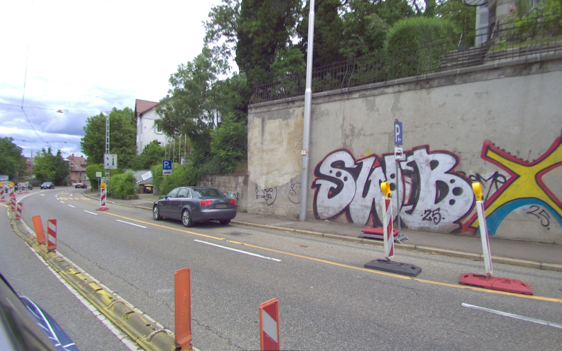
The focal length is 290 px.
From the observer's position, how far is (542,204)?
263 inches

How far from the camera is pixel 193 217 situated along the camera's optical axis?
9753 millimetres

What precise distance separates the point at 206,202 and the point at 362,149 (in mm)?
5439

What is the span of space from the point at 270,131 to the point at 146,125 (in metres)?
52.0

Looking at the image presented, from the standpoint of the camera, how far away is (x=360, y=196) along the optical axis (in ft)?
31.3

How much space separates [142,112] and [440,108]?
2460 inches

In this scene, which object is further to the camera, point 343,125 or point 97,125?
point 97,125

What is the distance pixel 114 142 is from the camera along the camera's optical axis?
46777 mm

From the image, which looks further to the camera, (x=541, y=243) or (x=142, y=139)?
(x=142, y=139)

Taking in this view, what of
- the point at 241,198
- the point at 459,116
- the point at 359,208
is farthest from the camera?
the point at 241,198

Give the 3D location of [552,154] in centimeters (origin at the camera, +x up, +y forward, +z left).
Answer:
(44, 655, -619)

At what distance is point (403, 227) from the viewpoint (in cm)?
867

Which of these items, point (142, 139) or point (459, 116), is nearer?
point (459, 116)

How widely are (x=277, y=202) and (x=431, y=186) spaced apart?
5.83m

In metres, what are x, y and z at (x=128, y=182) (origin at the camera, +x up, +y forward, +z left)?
(-0.76, 27.02, 13.71)

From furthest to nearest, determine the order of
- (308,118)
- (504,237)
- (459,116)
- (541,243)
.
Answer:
(308,118)
(459,116)
(504,237)
(541,243)

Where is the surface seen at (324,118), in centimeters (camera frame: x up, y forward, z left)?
(196, 1045, -172)

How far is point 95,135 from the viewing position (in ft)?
153

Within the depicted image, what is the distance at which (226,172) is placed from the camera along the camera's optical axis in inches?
571

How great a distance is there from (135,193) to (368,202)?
79.6ft

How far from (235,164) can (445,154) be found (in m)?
9.00

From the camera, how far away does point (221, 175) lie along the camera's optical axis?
14.9m

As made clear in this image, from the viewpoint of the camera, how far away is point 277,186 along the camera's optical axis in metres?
12.0
